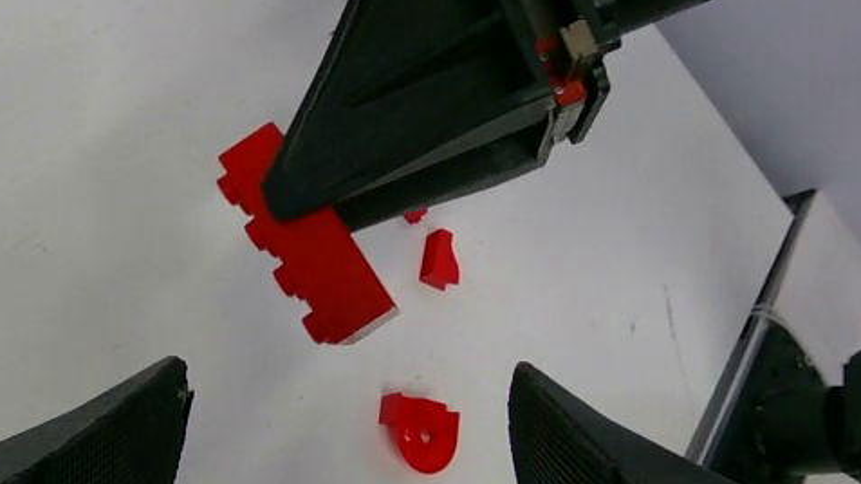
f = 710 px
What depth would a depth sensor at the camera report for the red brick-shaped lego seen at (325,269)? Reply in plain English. Measured from the camera, the red brick-shaped lego seen at (325,269) is 19.6 cm away.
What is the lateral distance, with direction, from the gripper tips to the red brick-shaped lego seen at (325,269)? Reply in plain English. To be in line with the red brick-shaped lego seen at (325,269), the fingertips should slide 0.8 cm left.
